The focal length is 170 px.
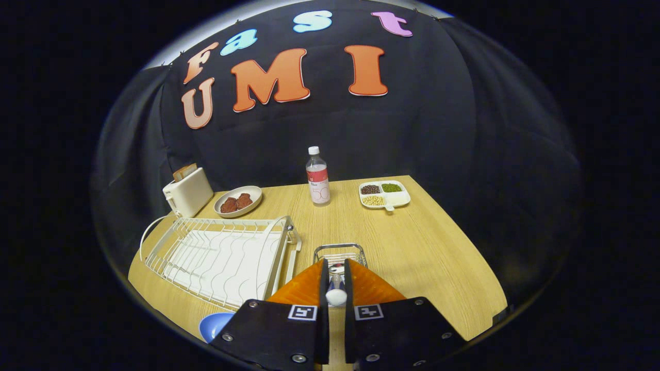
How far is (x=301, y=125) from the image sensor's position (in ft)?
1.89

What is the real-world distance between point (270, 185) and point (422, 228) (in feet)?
2.04

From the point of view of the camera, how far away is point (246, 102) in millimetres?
517

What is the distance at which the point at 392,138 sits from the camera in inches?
23.06

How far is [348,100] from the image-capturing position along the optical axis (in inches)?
20.44

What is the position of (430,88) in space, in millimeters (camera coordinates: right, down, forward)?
(375, -466, 455)

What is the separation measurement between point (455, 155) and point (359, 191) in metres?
0.47

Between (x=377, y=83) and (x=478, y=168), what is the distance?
0.57 metres

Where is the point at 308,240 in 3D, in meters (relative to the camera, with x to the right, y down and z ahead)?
(-0.060, 0.125, 0.360)

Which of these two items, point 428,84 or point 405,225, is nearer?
point 405,225

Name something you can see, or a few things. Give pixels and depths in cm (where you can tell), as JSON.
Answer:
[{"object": "spoon", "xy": [336, 293], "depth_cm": 8.6}, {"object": "white toaster", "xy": [188, 192]}, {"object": "blue plate", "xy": [213, 325]}, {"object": "small wire basket", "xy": [340, 251]}, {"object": "red label", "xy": [317, 178], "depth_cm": 43.7}, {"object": "white wire dish rack", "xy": [221, 257]}]

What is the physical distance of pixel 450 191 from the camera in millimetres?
641

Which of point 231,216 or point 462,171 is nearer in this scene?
point 231,216

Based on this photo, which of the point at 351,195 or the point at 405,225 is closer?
the point at 405,225

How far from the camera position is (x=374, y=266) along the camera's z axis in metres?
0.27

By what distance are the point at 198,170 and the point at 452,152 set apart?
1033 mm

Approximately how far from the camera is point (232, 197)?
55.9 centimetres

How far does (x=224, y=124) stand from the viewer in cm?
56.5
